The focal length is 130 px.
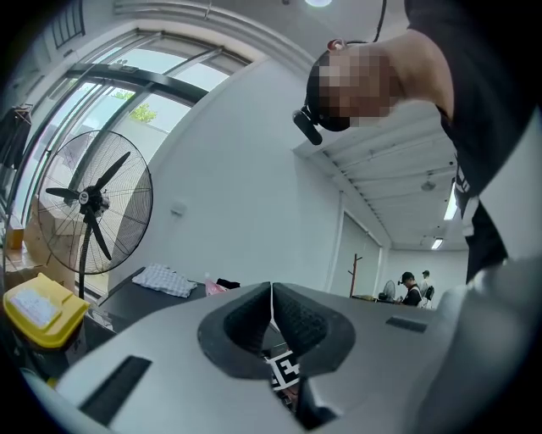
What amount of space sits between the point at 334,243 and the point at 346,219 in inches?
28.95

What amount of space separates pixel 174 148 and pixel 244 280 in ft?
4.416

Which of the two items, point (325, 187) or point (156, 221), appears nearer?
point (156, 221)

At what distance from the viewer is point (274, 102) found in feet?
4.832

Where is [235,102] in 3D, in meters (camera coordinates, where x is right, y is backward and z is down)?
(-0.418, -1.177, -1.367)

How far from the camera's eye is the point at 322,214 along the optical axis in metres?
1.746

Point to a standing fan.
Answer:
[89, 203]

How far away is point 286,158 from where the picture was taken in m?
1.479

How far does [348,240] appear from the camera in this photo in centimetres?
228.8

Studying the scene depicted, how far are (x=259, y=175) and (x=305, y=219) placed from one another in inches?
30.41

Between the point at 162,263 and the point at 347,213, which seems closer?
the point at 162,263

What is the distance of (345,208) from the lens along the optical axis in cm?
216.6

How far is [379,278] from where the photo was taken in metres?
3.545

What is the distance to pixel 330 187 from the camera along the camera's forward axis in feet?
6.263

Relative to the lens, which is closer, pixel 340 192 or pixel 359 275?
pixel 340 192

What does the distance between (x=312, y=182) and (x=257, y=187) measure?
2.807 ft

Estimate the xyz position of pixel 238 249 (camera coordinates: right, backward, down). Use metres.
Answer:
(-0.296, -1.113, 0.288)

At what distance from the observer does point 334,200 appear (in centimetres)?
195.2
